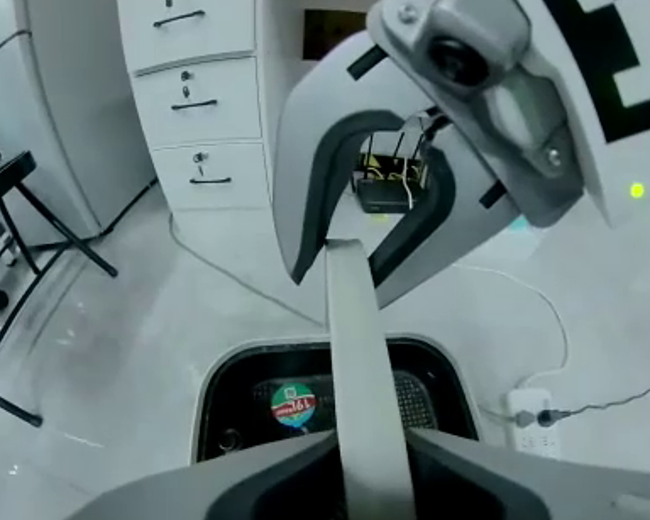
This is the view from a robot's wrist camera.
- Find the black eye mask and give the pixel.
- I don't see a black eye mask.
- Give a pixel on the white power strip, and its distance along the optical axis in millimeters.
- x=535, y=439, 310 millimetres
